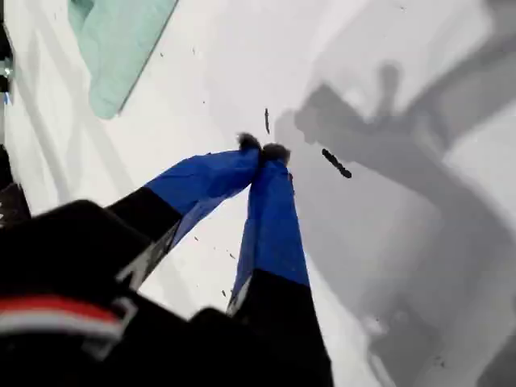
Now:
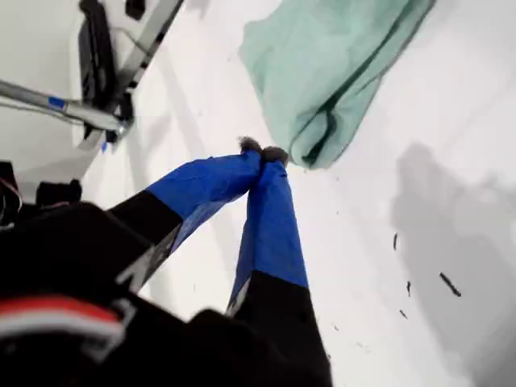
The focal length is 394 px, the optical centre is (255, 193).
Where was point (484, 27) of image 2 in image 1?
out of view
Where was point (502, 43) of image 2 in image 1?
out of view
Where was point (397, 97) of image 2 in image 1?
out of view
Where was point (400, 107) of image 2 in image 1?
out of view
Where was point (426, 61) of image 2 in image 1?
out of view
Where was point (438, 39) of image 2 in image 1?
out of view
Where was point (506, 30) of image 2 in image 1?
out of view
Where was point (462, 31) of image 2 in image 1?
out of view
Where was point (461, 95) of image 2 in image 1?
out of view
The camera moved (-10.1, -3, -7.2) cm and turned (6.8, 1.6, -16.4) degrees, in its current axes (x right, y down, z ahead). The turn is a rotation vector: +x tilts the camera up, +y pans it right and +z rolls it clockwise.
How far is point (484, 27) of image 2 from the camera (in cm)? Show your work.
Match in image 1: out of view, so can't triangulate
Estimated depth ~ 21.1 cm
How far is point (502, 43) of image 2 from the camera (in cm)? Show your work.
Match in image 1: out of view, so can't triangulate
Estimated depth ~ 20.4 cm
